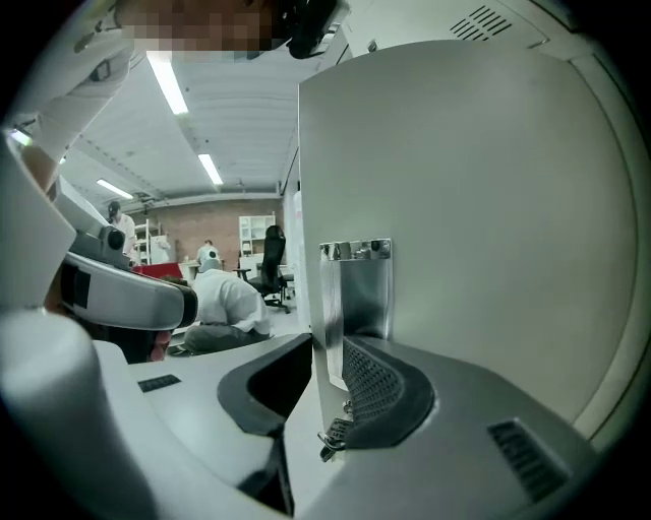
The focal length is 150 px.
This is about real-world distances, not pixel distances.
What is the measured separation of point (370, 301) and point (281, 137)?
129.57 inches

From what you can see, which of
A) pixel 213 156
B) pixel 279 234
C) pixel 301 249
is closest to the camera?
pixel 301 249

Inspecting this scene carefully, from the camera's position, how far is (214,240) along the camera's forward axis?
3781 millimetres

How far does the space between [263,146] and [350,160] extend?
11.370ft

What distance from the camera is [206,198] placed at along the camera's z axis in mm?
3551

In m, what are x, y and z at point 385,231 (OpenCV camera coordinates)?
(0.034, -0.016, 0.085)

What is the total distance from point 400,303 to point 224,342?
935 millimetres

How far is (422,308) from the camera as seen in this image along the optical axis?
0.076 m

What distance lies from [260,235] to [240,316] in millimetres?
3836

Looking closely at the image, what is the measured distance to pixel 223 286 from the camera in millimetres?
780

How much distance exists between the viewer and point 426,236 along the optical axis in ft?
0.237

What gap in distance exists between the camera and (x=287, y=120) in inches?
75.39

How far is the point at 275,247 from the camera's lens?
5.793 feet

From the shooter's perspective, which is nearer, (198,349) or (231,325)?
(198,349)

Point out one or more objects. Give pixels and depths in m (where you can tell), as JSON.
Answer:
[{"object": "locker door", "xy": [467, 202]}, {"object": "metal latch plate", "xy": [359, 288], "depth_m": 0.094}]

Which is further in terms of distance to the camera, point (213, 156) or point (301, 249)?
point (213, 156)

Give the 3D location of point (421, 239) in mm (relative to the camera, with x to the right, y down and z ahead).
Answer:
(51, -11, 74)

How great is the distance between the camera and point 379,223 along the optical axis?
0.283 feet
